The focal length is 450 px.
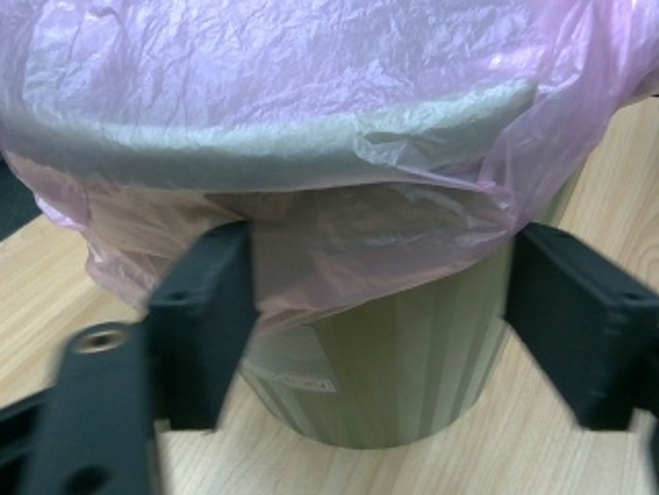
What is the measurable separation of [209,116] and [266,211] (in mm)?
22

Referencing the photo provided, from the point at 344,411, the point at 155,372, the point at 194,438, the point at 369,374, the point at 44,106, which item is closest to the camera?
the point at 155,372

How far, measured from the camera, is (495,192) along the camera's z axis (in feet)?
0.285

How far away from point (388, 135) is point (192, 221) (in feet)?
0.140

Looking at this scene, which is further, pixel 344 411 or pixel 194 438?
pixel 194 438

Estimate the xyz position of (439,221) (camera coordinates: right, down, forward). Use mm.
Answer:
(24, -6, 97)

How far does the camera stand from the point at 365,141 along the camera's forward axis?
3.19 inches

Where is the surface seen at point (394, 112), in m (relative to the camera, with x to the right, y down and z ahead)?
(0.012, -0.025, 0.082)

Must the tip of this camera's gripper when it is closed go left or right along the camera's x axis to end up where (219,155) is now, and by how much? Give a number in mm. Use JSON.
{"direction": "left", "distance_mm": 35}

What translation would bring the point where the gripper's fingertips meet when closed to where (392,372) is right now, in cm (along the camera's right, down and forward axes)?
(1.0, 3.9, 5.3)

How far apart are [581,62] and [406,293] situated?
0.239 ft

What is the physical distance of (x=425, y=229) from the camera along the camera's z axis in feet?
0.324

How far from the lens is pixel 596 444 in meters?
0.216

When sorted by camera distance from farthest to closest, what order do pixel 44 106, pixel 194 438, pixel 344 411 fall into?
pixel 194 438
pixel 344 411
pixel 44 106

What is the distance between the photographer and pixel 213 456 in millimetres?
239

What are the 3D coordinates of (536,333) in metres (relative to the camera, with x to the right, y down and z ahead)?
(0.043, 0.018, 0.091)

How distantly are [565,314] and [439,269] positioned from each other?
3.1 centimetres

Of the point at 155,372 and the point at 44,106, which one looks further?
the point at 44,106

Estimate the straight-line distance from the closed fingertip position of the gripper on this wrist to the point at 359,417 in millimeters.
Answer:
108

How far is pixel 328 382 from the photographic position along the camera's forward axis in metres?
0.170

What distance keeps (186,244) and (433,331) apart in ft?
0.293

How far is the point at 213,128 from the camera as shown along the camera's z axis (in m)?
0.088

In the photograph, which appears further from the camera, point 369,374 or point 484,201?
point 369,374

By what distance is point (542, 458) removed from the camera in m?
0.215

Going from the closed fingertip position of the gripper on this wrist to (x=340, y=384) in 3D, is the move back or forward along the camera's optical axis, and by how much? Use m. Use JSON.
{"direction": "forward", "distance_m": 0.058}

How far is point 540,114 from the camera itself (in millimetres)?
83

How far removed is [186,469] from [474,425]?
153mm
